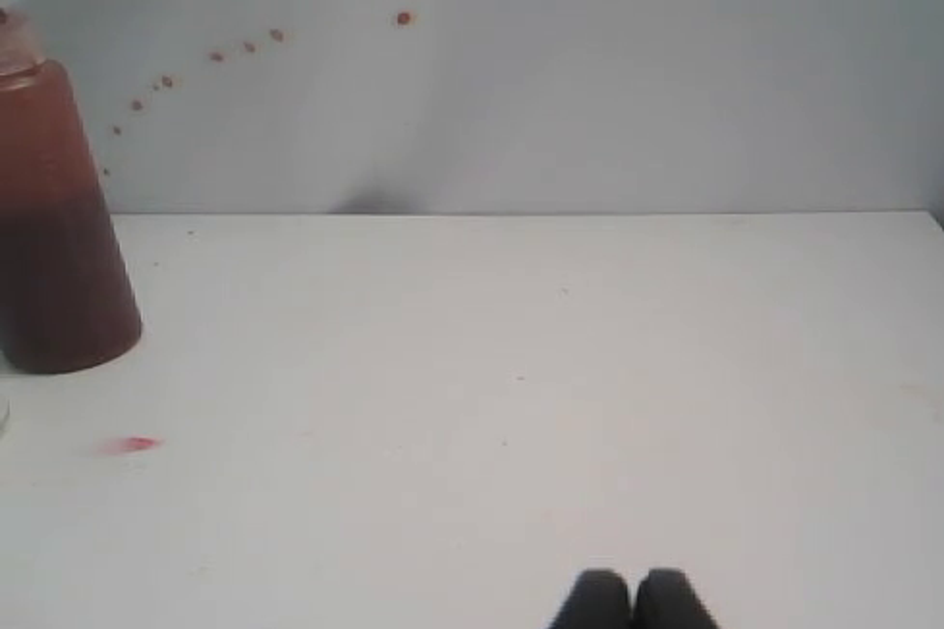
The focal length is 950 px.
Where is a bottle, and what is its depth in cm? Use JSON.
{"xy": [60, 230], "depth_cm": 47.0}
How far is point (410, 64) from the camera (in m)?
0.642
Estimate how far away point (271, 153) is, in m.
0.671
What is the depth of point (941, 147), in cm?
67.9
